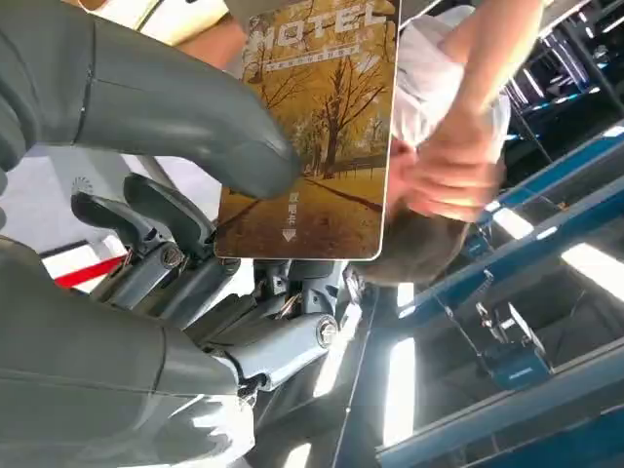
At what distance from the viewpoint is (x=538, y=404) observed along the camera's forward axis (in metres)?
2.352

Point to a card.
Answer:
(313, 136)

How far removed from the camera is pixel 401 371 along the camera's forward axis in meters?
3.520

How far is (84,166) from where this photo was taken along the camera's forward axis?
1534 mm

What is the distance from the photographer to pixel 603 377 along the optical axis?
223.5 centimetres

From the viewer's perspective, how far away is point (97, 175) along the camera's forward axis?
1498 millimetres

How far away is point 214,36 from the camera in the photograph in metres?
0.665
